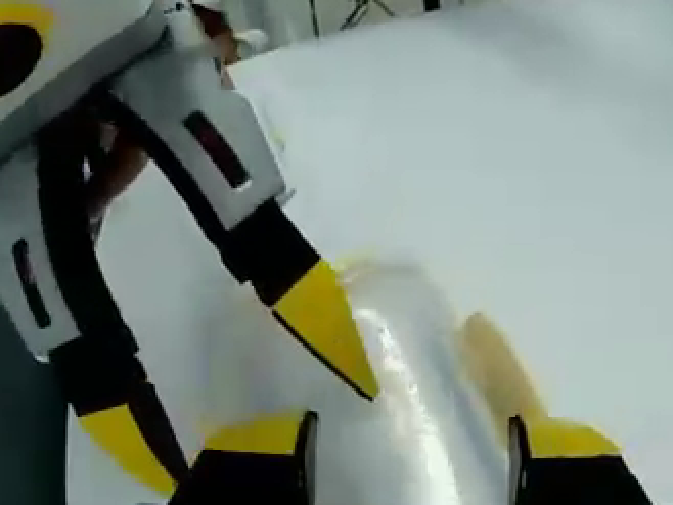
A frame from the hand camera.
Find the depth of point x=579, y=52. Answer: around 17 in
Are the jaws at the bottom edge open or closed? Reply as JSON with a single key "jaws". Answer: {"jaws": "open"}
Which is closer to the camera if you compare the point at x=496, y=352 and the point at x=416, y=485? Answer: the point at x=416, y=485
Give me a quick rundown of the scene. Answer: A white work surface fills most of the view, with a shiny, pale object near the lower middle that's too blurry to identify. A white and black gripper with yellow fingertips reaches in from the left, and the camera's own black and yellow jaws show at the bottom edge. There's some dark clutter in the background along the top.
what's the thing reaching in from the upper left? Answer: Another robot gripper with yellow-tipped fingers
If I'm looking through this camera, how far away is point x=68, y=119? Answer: around 4 in
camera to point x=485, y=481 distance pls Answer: around 7 in
